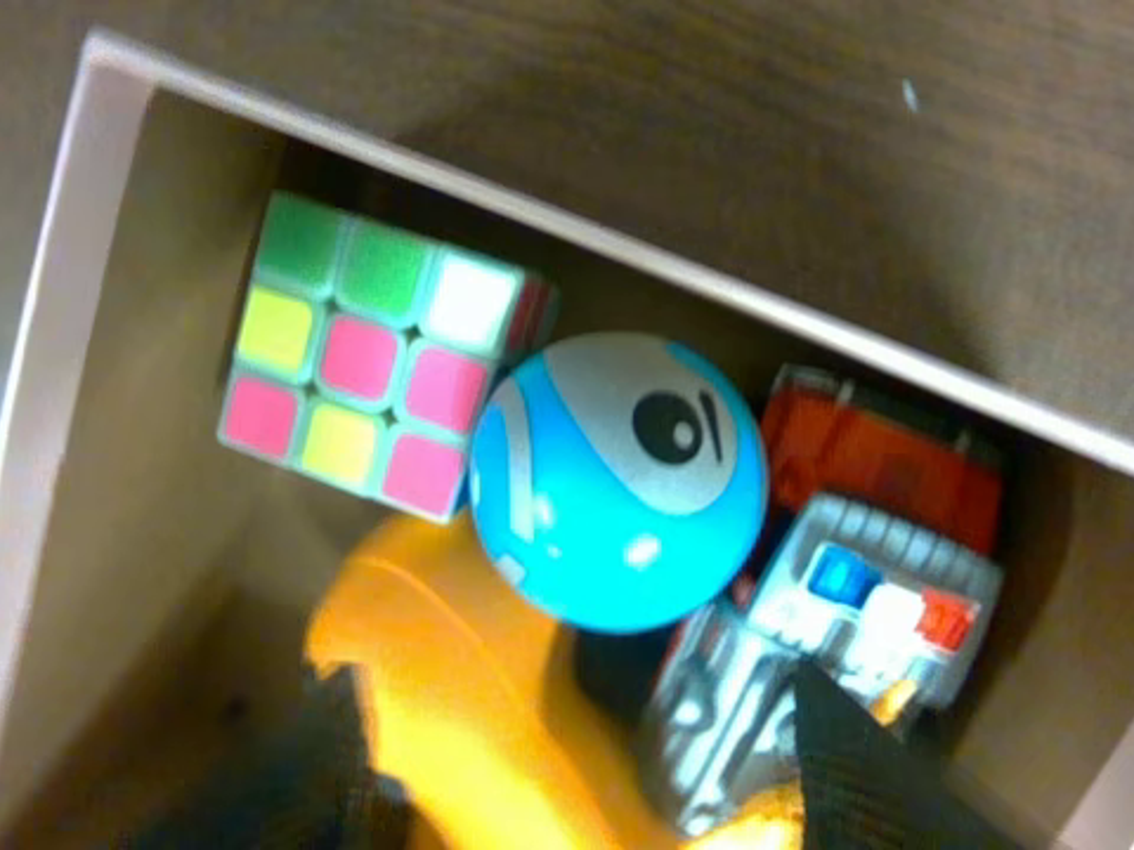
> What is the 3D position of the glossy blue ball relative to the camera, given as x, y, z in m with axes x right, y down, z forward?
(0.011, 0.009, 0.135)
